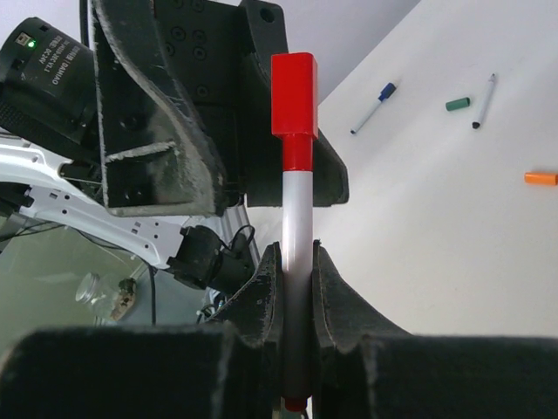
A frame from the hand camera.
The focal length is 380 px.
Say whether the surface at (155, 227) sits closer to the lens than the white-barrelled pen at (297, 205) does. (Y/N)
N.

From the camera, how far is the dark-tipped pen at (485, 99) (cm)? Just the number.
47.3

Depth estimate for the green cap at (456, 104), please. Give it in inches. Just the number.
19.6

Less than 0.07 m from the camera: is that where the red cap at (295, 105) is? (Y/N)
N.

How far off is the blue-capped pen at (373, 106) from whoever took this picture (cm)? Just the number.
63.5

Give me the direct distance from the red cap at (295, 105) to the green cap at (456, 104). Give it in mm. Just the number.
471

